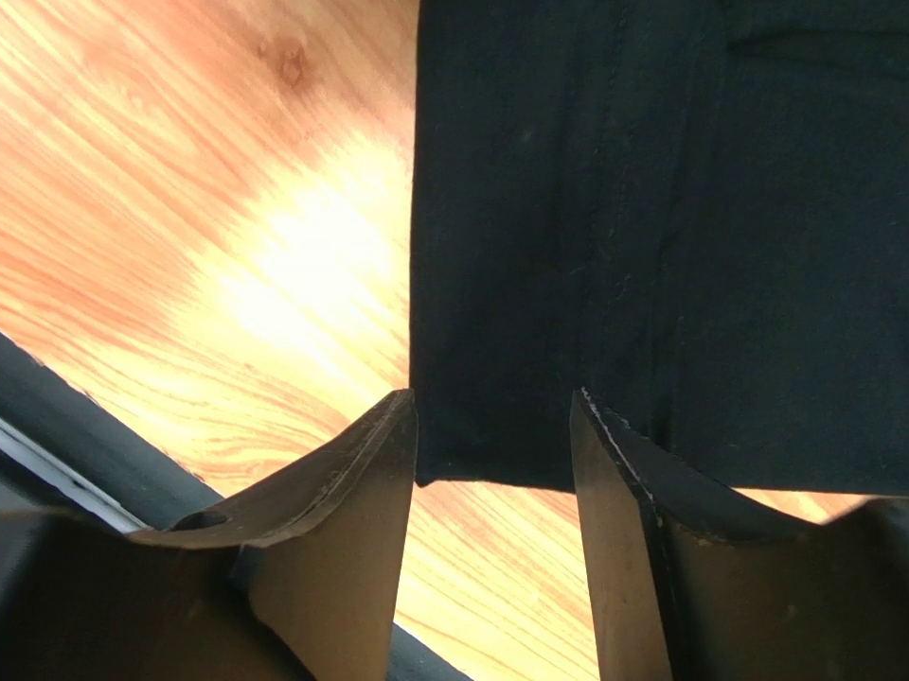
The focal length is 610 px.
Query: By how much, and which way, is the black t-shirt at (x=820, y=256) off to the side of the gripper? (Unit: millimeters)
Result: right 96
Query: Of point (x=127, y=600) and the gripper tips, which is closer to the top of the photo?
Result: the gripper tips
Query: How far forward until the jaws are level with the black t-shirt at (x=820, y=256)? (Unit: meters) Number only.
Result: 0.050
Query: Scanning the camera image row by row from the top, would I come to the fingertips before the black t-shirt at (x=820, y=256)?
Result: no
